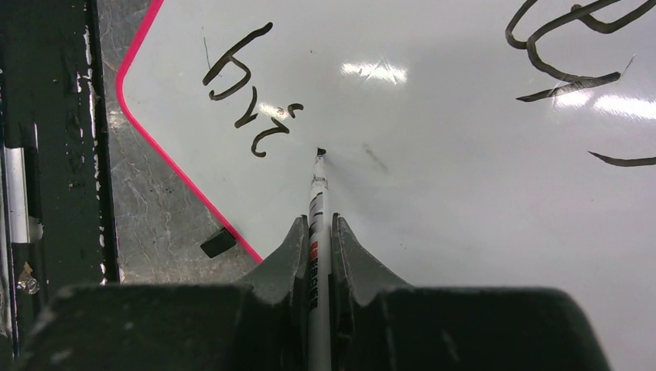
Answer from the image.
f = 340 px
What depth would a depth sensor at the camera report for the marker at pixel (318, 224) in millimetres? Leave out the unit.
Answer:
127
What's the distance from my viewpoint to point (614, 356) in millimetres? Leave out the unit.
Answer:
181
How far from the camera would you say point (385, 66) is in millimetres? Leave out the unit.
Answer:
162
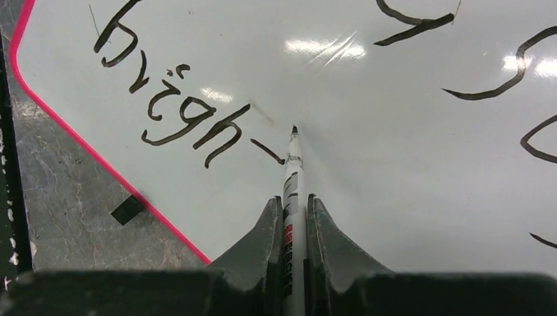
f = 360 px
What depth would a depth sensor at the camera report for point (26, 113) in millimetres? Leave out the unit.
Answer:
282
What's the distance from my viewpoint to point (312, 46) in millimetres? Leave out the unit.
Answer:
180
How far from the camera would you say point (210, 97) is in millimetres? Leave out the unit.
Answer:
212
